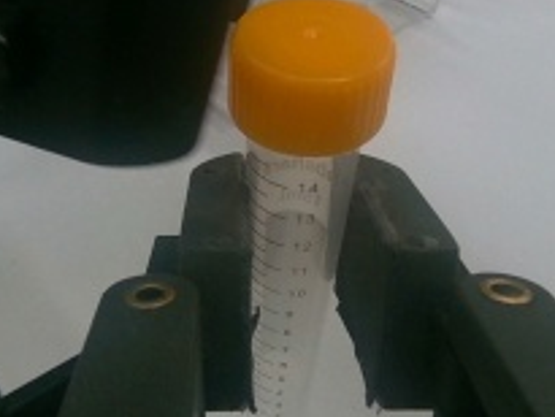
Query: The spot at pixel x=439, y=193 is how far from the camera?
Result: 24.9 centimetres
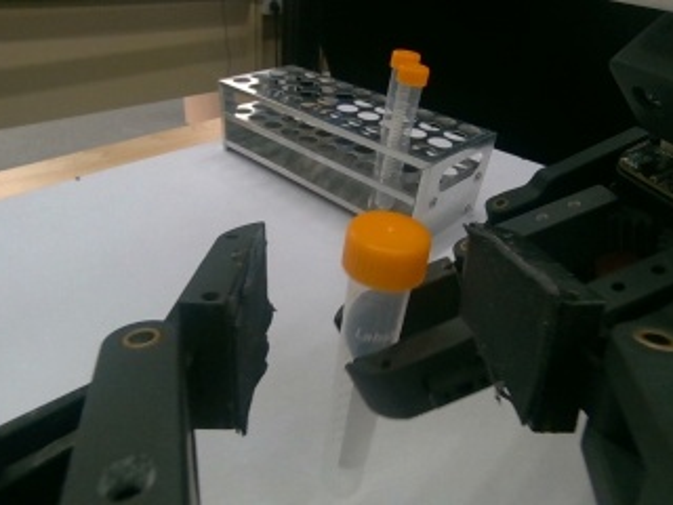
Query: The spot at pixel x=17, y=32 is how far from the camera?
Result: 122.5 centimetres
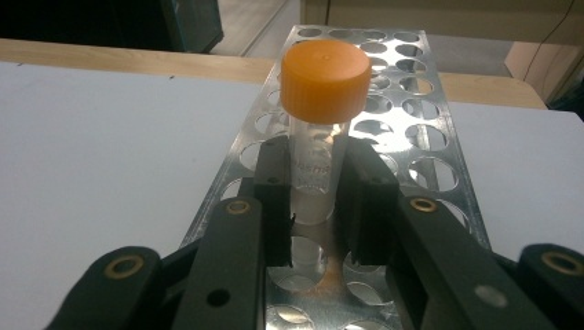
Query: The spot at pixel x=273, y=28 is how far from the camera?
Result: 226.5 centimetres
